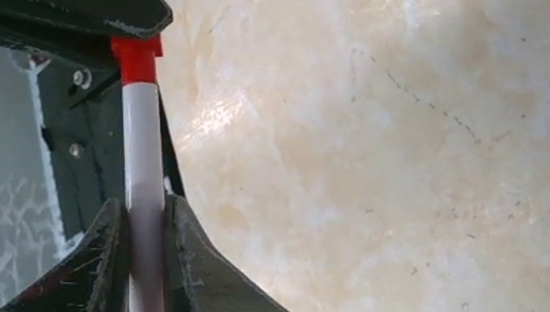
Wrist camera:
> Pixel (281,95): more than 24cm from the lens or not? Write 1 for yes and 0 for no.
1
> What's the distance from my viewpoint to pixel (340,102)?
Approximately 28.3cm
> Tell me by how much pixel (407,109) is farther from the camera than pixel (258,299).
Approximately 17.5cm
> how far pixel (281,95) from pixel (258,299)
Approximately 22.2cm
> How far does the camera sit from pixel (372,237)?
Approximately 27.3cm
